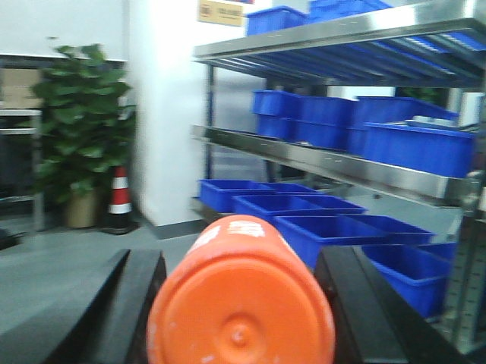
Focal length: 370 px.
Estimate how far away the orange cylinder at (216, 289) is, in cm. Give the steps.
True span ≈ 3.6 cm
Endpoints: (160, 289), (321, 289)
Apparent span = 321 - 160 = 161 px
Distance from the camera = focal length * true span / apparent span = 370 * 3.6 / 161 = 8.3 cm
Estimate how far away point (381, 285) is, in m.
0.089
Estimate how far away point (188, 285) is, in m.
0.084
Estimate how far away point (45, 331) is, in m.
0.070
